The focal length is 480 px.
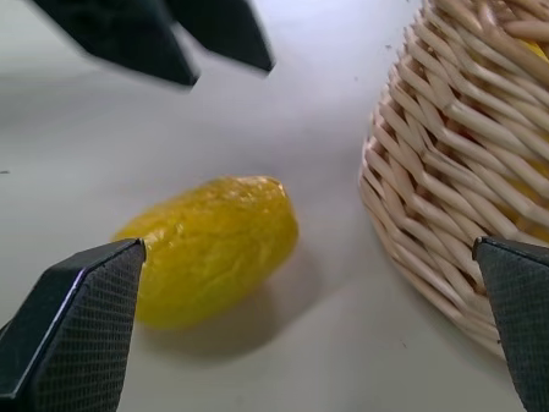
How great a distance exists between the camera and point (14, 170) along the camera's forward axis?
0.726 feet

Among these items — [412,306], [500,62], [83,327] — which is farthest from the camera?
[412,306]

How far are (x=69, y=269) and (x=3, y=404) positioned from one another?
2.4cm

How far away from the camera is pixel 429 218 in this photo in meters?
0.161

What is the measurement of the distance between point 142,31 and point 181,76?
0.049 feet

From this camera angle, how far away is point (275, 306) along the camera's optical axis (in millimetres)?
179

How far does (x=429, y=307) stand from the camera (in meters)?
0.182

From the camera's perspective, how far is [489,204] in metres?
0.143

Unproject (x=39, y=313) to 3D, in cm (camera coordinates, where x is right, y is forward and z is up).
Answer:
(-3.2, 6.4, -1.5)

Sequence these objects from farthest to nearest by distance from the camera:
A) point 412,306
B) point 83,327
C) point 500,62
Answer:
point 412,306, point 500,62, point 83,327

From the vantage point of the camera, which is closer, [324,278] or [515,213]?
[515,213]

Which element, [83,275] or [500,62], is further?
[500,62]

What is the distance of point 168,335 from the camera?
16.7cm

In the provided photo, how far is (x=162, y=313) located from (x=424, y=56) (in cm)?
11.5

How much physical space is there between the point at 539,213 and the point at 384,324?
0.226 feet

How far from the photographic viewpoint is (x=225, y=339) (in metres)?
0.168

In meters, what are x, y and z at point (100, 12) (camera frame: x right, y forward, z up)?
(-0.046, 0.128, 0.051)

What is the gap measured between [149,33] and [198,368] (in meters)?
0.104

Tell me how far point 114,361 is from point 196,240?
72 millimetres

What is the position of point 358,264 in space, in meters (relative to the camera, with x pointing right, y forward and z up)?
(0.034, 0.196, -0.024)

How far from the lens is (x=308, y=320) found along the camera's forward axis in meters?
0.175

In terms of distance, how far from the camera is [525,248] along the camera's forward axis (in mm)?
88
